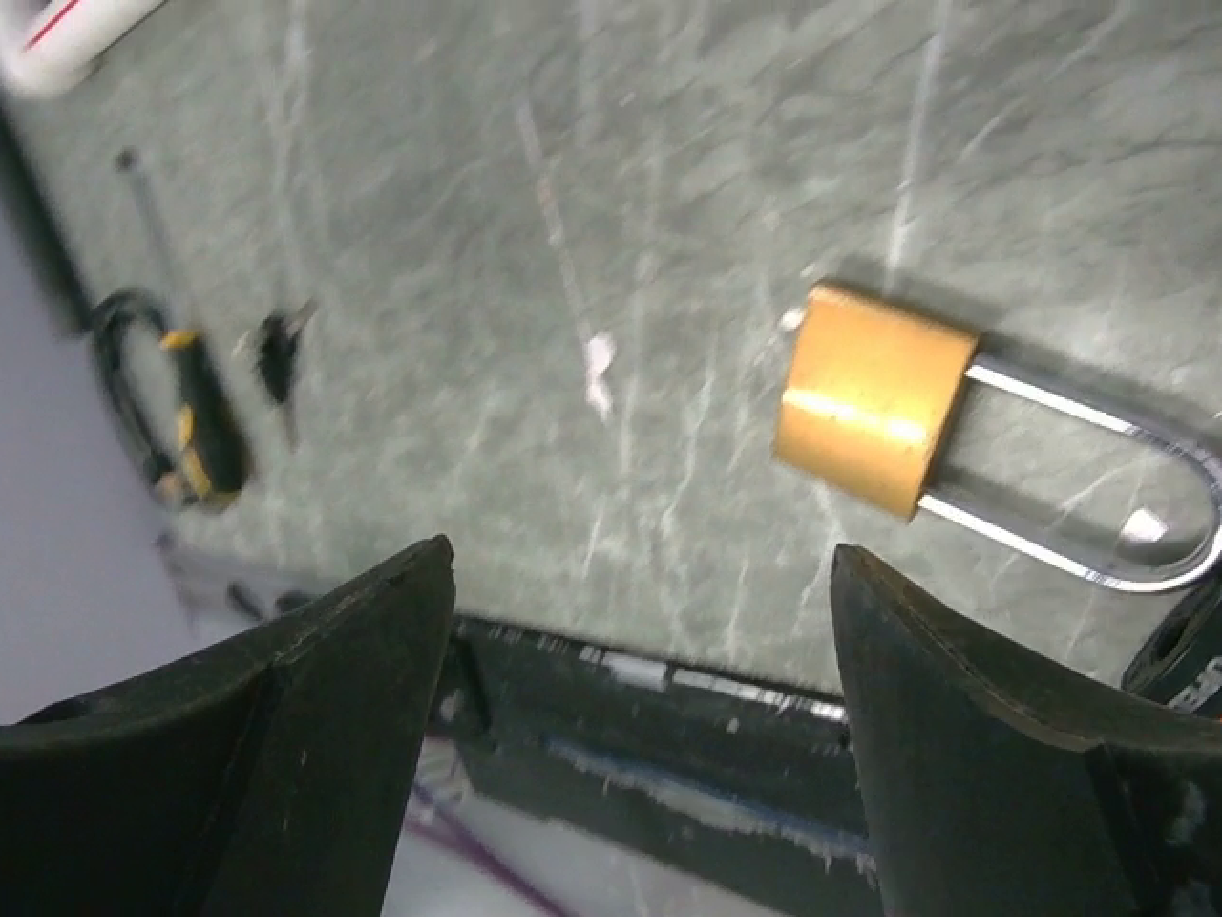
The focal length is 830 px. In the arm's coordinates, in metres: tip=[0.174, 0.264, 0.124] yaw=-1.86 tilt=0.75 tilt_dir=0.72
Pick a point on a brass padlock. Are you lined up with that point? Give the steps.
Brass padlock: at (873, 400)
Spot straight below the gripper: (876, 386)
Offset right in the picture ≈ -0.001 m
Offset up in the picture ≈ -0.003 m
Picture right, in the arm's axes = (cos(yaw), sin(yaw)) = (cos(-1.86), sin(-1.86)) = (-0.285, -0.958)
Picture up, in the arm's axes = (-sin(yaw), cos(yaw)) = (0.958, -0.285)
Move = offset right × picture right + offset up × picture up = -0.001 × (-0.285, -0.958) + (-0.003) × (0.958, -0.285) = (-0.003, 0.002) m
Target = tip + move = (0.174, 0.264) + (-0.003, 0.002) = (0.171, 0.266) m
Distance to move = √((-0.003)² + 0.002²) = 0.004 m
Lined up (within 0.02 m)? 0.004 < 0.02, so yes
